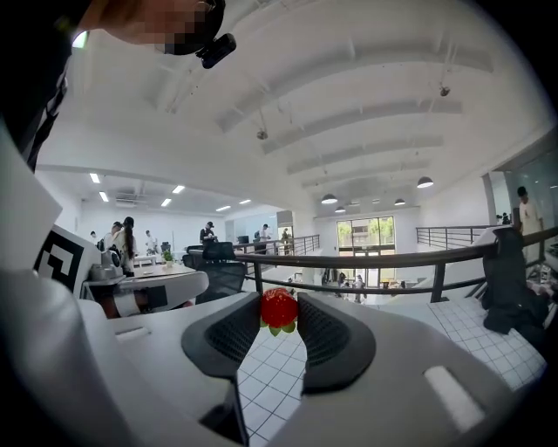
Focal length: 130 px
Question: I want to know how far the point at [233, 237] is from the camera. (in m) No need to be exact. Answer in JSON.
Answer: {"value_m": 6.5}

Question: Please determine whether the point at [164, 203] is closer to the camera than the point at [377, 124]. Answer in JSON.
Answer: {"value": false}

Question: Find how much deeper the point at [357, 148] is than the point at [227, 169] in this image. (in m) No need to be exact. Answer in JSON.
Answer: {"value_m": 0.7}

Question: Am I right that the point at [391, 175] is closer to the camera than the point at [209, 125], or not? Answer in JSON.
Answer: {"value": false}

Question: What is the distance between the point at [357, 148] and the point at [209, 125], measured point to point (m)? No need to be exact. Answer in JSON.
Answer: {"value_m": 4.1}

